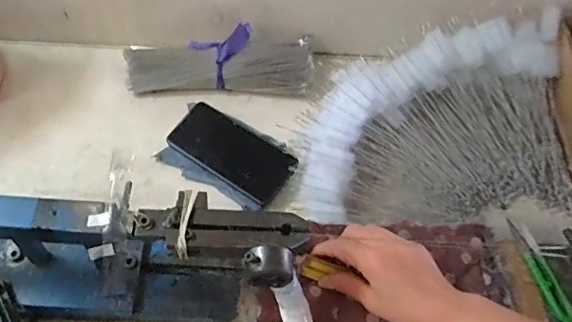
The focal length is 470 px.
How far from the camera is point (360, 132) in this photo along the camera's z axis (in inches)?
22.85

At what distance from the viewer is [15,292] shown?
0.43 metres

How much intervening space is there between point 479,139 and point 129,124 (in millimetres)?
455

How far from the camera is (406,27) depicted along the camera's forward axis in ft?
2.20

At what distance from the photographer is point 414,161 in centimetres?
60.1

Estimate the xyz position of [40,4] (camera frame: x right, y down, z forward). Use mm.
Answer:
(-352, -224, 628)

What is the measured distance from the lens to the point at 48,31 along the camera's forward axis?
661mm

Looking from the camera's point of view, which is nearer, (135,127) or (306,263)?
(306,263)

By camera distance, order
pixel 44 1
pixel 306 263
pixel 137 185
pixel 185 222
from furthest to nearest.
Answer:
pixel 44 1 → pixel 137 185 → pixel 306 263 → pixel 185 222

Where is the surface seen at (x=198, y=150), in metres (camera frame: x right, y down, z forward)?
(-0.115, -0.014, 0.591)

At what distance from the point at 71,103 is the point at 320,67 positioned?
0.35 m

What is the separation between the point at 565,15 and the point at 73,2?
65.3 cm

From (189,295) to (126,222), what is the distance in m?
0.13

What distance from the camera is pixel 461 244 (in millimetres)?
505

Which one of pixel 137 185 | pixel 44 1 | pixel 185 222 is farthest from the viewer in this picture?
pixel 44 1

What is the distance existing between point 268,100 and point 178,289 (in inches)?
11.85

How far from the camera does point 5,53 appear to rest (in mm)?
648

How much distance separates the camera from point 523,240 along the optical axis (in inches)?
21.37

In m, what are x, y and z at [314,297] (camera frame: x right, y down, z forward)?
(0.025, 0.134, 0.465)

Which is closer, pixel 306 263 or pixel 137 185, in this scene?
pixel 306 263

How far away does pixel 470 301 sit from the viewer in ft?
1.36

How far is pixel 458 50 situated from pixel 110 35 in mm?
481

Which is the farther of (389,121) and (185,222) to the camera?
(389,121)
